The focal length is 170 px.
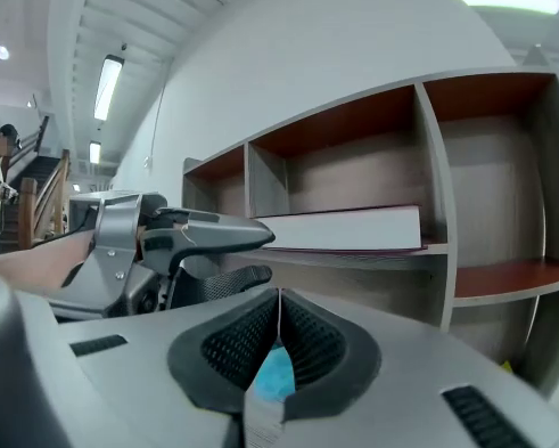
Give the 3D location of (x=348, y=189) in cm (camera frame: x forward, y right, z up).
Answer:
(33.5, 14.4, 7.0)

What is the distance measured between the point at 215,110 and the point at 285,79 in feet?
1.21

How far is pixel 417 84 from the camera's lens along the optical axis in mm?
139

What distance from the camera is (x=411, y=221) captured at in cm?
14.0

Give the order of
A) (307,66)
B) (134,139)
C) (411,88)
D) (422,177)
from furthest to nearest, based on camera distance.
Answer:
(134,139) → (307,66) → (422,177) → (411,88)

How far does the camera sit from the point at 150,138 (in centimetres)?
123.8

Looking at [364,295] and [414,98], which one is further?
[364,295]

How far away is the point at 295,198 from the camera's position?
413 mm

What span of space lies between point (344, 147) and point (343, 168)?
4.5 cm

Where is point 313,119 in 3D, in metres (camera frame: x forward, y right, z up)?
(0.245, 0.055, 0.169)

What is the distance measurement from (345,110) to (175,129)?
110.1 cm

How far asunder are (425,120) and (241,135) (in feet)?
1.75

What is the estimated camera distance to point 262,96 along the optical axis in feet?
1.59

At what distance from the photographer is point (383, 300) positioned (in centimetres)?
29.8

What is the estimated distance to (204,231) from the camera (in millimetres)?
120

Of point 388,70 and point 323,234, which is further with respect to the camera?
point 388,70

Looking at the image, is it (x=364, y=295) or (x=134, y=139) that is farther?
(x=134, y=139)

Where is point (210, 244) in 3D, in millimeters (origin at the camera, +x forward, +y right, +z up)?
(122, -51, -15)

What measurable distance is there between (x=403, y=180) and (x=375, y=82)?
0.25 m

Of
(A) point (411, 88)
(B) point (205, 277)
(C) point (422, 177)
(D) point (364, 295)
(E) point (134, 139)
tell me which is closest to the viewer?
(A) point (411, 88)

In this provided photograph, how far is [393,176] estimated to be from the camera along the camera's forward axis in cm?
28.1

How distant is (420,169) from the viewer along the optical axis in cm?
24.4

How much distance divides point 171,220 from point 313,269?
33.0 cm
